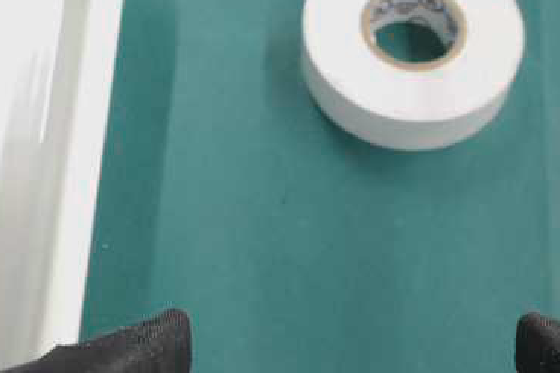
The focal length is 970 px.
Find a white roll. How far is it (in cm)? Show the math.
Pixel: (397, 104)
Opposite edges: (303, 44), (522, 44)
Size in pixels = 522 - 303 = 219 px
Real size ≈ 7.4 cm
Distance = focal length · real size / size in pixels = 970 · 7.4 / 219 = 32.8 cm
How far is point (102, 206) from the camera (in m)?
0.312
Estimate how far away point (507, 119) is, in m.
0.337
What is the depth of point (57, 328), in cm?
25.4
